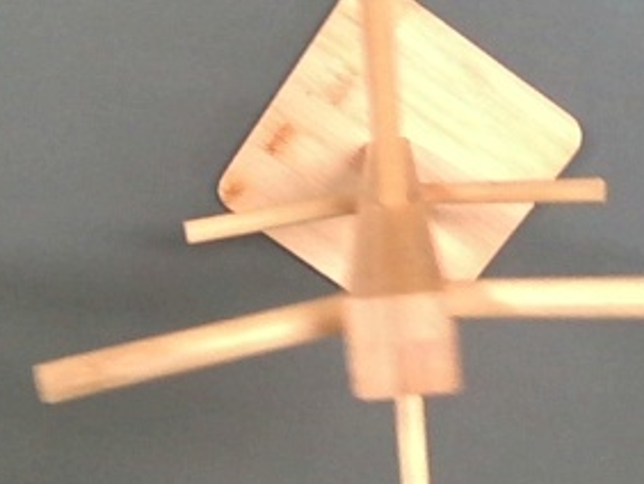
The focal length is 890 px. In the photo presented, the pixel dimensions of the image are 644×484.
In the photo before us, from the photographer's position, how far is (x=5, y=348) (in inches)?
22.74

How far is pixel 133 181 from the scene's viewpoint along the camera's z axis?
0.55 m

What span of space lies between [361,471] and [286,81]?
257 millimetres

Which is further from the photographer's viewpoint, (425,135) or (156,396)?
(156,396)

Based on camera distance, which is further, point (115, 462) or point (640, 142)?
point (115, 462)

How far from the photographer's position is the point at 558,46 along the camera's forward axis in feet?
1.71

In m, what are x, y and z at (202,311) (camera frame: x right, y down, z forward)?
(-0.077, 0.045, 0.565)

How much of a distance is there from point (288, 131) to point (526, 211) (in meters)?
0.15

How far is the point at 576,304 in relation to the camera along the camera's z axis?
0.22 meters

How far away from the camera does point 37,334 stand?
1.885ft

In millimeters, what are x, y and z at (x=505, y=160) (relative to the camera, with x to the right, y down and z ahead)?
(106, -47, 519)

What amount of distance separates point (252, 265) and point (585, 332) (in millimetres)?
213

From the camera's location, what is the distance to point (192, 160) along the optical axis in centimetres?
54.7

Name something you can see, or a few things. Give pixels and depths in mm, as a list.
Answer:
- rack (398, 259): 238 mm

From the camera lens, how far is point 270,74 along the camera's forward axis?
0.53 metres

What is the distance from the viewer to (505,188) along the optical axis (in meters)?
0.39

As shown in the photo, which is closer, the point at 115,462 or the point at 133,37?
the point at 133,37

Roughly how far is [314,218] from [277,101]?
0.15m
